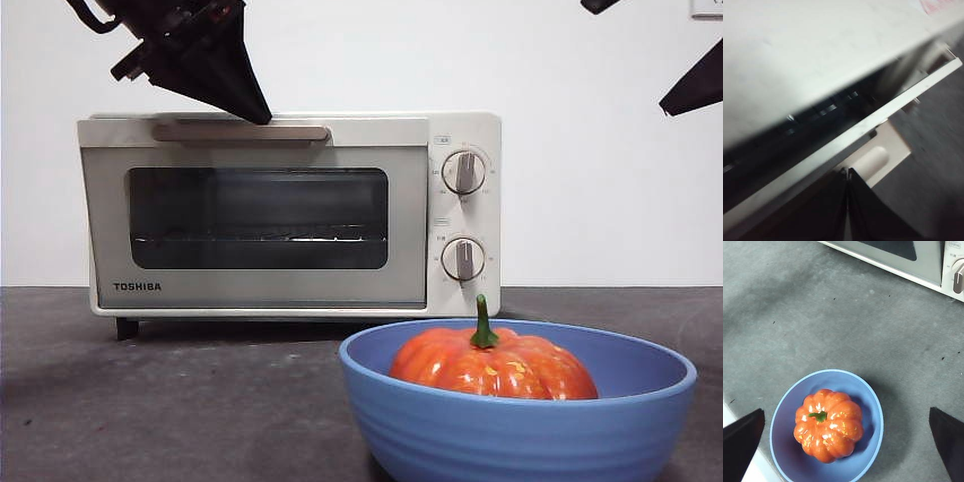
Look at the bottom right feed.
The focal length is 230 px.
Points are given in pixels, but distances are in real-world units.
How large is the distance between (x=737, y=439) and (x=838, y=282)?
0.38 metres

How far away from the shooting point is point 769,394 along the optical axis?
1.190 feet

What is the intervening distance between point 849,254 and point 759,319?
0.22m

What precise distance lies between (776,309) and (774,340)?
72mm

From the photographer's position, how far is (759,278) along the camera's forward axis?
0.51 metres

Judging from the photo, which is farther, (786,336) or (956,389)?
(786,336)

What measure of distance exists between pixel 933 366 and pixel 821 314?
0.690 ft

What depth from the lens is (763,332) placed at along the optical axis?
16.86 inches

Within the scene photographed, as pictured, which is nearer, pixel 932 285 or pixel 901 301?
pixel 932 285

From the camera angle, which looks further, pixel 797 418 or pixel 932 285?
pixel 932 285

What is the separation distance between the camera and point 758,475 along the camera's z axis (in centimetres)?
31.1

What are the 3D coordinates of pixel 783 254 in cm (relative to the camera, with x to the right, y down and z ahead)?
(-13.5, -24.4, 51.9)

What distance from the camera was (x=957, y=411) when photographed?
27.1 cm

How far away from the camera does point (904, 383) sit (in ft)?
1.00

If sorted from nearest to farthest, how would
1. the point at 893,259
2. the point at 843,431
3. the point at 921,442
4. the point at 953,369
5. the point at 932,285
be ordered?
1. the point at 843,431
2. the point at 921,442
3. the point at 953,369
4. the point at 932,285
5. the point at 893,259

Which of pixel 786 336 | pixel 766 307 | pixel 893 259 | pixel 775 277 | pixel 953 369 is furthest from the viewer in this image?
pixel 775 277

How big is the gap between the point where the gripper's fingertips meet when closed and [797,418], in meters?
0.16

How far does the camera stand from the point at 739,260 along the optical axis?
56.1cm

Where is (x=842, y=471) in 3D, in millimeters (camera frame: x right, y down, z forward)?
(-1, 127, 263)

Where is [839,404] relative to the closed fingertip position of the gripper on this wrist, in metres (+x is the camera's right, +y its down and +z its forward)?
(-0.007, 0.020, 0.135)

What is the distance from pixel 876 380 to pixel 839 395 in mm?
73

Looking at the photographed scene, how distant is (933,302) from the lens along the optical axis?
34.5cm

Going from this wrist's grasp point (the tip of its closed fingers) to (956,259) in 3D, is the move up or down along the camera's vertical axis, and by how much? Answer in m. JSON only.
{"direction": "up", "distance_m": 0.143}

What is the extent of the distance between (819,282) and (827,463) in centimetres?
32.8

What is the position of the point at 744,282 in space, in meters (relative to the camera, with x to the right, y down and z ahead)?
(-0.222, -0.178, 0.515)

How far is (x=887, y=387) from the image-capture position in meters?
0.31

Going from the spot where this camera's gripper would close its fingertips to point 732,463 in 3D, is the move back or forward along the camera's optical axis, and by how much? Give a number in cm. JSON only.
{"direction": "back", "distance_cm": 2.8}
